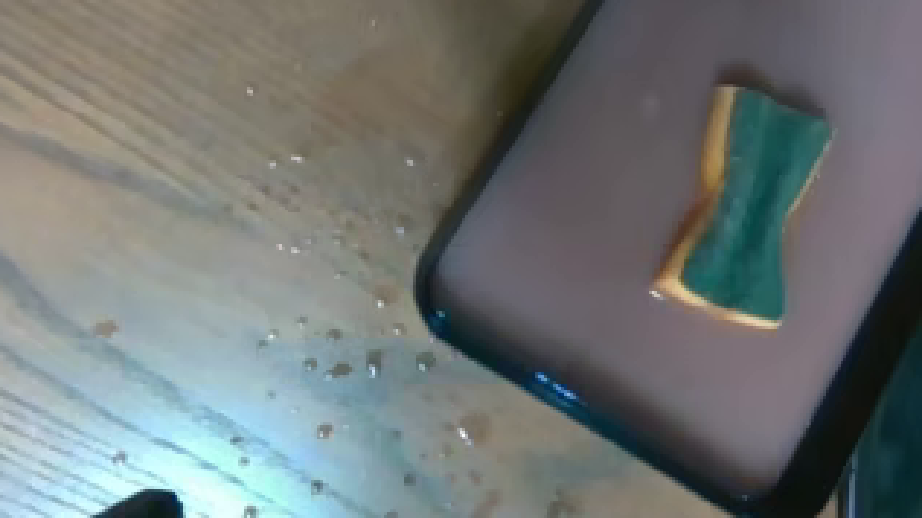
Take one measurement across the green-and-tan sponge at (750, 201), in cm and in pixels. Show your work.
Actual size ≈ 9.0 cm
Edges: (716, 313), (780, 107)
Size in the image = √((780 - 716)² + (313 - 107)²) = 216 px
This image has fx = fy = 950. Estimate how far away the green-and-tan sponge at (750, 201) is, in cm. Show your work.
Distance from the camera = focal length × actual size / size in the image = 950 × 9.0 / 216 = 39.6 cm
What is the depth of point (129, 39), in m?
0.367
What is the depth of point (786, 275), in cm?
41.7
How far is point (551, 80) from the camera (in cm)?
40.1
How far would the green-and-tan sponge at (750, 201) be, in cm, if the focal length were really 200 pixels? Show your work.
Distance from the camera = focal length × actual size / size in the image = 200 × 9.0 / 216 = 8.3 cm
